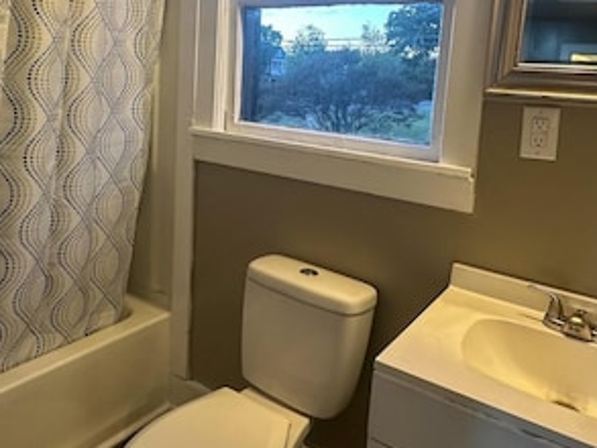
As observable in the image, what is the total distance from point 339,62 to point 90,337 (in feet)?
3.98

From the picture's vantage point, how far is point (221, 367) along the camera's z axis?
1.97 m

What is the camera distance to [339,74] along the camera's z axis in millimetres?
1624

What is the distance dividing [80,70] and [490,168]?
119 centimetres

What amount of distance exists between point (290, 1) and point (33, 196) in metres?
0.96

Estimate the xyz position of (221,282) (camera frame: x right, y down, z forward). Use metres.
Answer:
(-0.26, 0.18, 1.89)

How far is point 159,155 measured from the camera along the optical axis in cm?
198

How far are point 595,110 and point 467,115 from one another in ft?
0.91

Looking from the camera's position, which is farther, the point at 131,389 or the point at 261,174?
the point at 131,389

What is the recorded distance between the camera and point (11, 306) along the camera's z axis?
1650mm

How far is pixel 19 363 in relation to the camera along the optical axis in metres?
1.72

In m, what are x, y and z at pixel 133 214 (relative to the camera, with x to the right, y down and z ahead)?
(-0.58, -0.05, 1.94)

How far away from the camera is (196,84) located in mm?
1786

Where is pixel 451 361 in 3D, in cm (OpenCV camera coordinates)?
(30, 26, 112)

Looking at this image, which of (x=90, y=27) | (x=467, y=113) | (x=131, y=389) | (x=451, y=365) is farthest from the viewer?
(x=131, y=389)

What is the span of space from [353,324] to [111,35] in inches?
44.0

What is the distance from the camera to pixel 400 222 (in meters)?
1.48

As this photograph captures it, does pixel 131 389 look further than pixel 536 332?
Yes

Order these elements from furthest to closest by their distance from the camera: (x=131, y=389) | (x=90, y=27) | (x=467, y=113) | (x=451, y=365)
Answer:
(x=131, y=389) > (x=90, y=27) > (x=467, y=113) > (x=451, y=365)

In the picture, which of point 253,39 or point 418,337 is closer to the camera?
point 418,337

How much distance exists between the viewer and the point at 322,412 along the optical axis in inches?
61.1

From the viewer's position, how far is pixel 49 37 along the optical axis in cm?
147

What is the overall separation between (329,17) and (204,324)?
1120 millimetres
